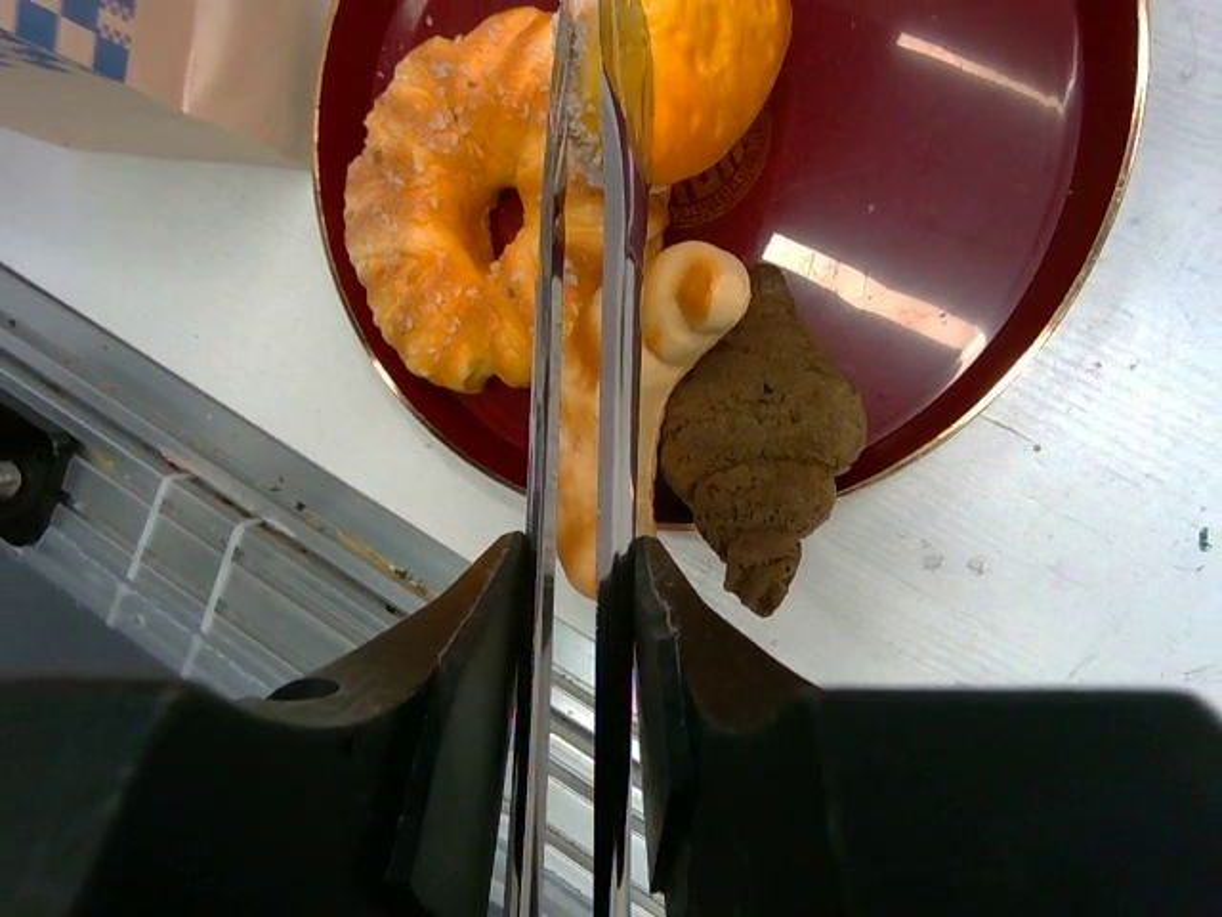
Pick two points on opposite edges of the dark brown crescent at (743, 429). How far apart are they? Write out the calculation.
Real size ≈ 6.1 cm
Opposite edges: (673, 392), (837, 478)
Apparent size = sqrt((837 - 673)^2 + (478 - 392)^2) = 185 px
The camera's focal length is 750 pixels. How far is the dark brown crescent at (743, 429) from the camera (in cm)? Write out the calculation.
Depth = focal length * real size / apparent size = 750 * 6.1 / 185 = 24.7 cm
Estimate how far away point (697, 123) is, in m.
0.21
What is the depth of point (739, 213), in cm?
28.6
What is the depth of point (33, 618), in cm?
41.2
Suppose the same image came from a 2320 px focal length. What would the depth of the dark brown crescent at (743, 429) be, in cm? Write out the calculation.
Depth = focal length * real size / apparent size = 2320 * 6.1 / 185 = 76.5 cm
